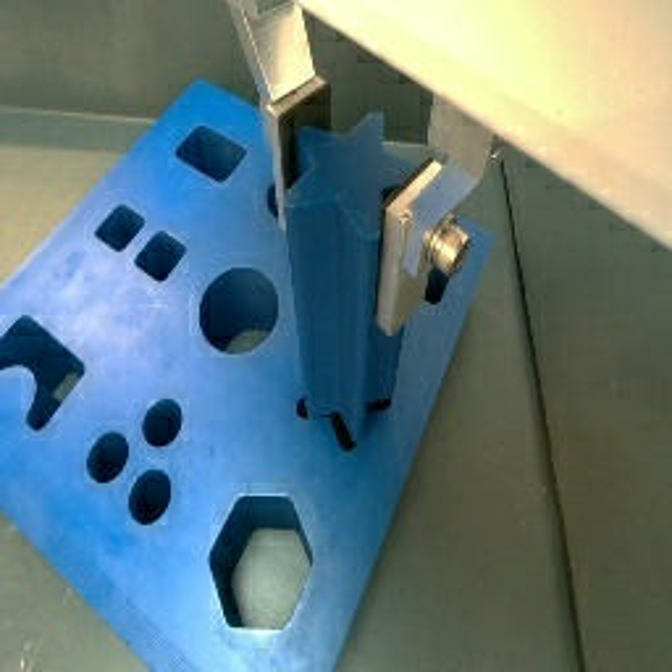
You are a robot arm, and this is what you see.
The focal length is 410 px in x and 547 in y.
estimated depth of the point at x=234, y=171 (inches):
10.4
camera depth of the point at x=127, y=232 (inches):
10.3
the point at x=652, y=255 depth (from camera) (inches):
8.9
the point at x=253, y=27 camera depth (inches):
4.7
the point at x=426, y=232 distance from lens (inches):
3.9
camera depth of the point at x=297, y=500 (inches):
7.2
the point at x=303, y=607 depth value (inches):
6.5
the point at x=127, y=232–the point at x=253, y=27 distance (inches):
7.0
